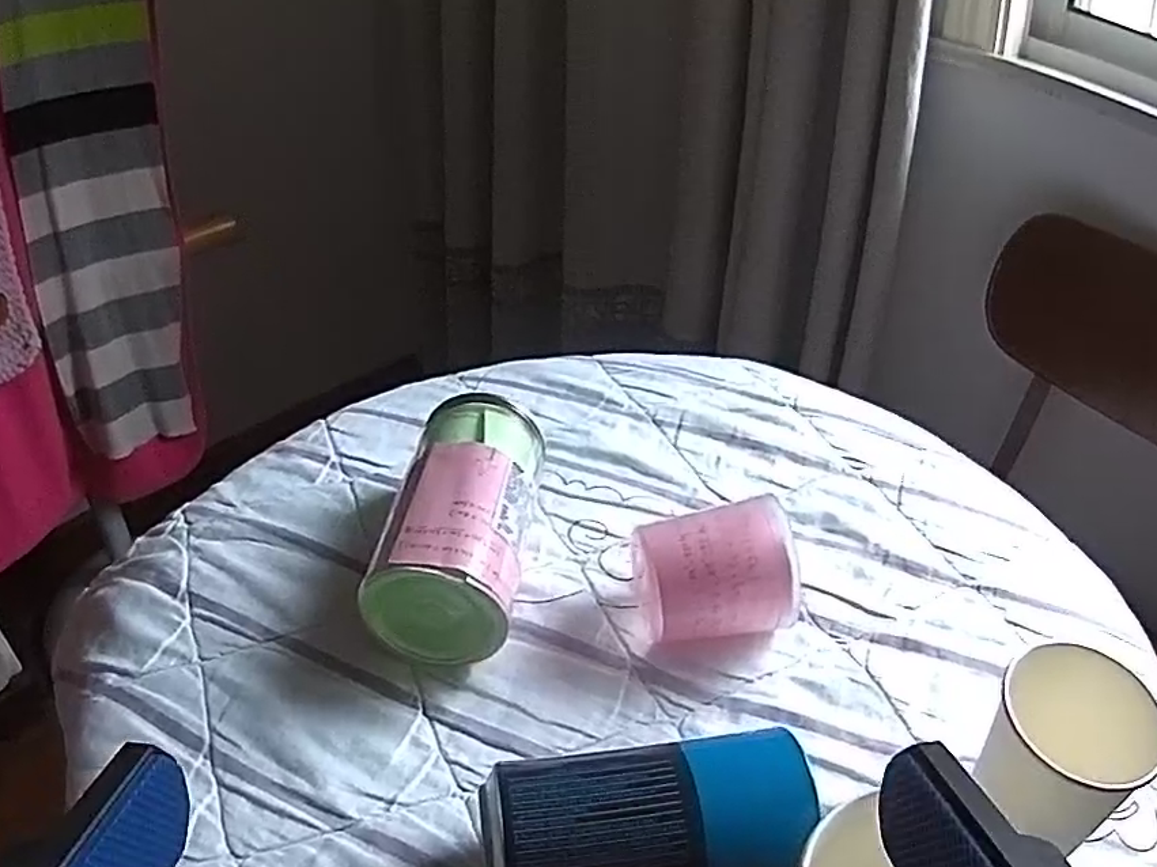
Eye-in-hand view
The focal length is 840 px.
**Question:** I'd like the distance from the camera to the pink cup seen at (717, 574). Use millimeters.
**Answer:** Approx. 355 mm

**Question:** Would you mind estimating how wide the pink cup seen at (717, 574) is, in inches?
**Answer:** Approx. 2.8 in

